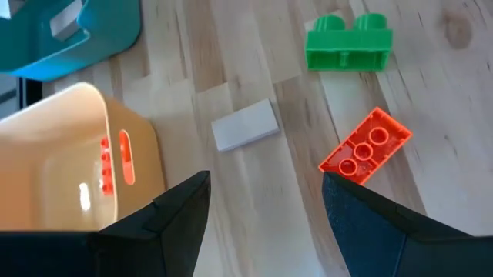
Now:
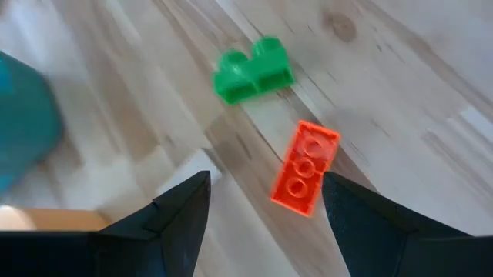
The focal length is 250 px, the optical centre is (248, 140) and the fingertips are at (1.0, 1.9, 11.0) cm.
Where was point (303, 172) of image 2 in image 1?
[359, 154]
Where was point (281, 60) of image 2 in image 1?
[382, 41]
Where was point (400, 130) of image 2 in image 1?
[471, 153]
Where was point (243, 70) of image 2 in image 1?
[338, 39]
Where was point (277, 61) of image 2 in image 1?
[377, 42]
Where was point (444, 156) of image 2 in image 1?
out of view
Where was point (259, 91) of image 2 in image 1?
[343, 66]
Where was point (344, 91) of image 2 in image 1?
[429, 96]
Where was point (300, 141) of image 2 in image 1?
[367, 126]
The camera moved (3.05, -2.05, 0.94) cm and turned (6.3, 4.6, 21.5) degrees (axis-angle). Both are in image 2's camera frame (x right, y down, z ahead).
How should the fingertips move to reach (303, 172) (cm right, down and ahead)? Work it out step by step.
Match in image 1: (359, 154)
Lens distortion: small
Without the rotation = (359, 154) rotated by (-6.3, -4.6, -21.5) degrees = (339, 143)
Parallax in x = 339 - 303 = 36 px
Pixels from centre = 339 - 248 = 91 px
Depth = (focal length * move right - pixels from centre * move ahead) / parallax = (250 * 3.05 - 91 * 0.94) / 36 = (762.5 - 85.54) / 36 = 676.96 / 36 = 18.8 cm
Right of the camera = (x - centre x) * depth / focal length = (303 - 248) * 18.8 / 250 = 4.1 cm
Down from the camera = (y - centre y) * depth / focal length = (172 - 140) * 18.8 / 250 = 2.4 cm
From the fingertips = (right, down, depth) - fingertips = (4.1, 2.4, 18.8) - (1.0, 1.9, 11.0) = (3.1, 0.5, 7.8) cm
Would closing now pinch that exact spot? no
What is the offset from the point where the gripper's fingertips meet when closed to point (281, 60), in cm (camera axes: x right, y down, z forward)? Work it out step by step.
Match in image 1: (382, 41)
Lens distortion: small
Without the rotation = (382, 41) rotated by (-6.3, -4.6, -21.5) degrees = (316, 39)
Parallax in x = 316 - 281 = 35 px
Pixels from centre = 316 - 248 = 68 px
Depth = (focal length * move right - pixels from centre * move ahead) / parallax = (250 * 3.05 - 68 * 0.94) / 35 = (762.5 - 63.92) / 35 = 698.58 / 35 = 20.0 cm
Right of the camera = (x - centre x) * depth / focal length = (281 - 248) * 20.0 / 250 = 2.6 cm
Down from the camera = (y - centre y) * depth / focal length = (60 - 140) * 20.0 / 250 = -6.4 cm
From the fingertips = (right, down, depth) - fingertips = (2.6, -6.4, 20.0) - (1.0, 1.9, 11.0) = (1.6, -8.3, 9.0) cm
Would closing now pinch that exact spot? no
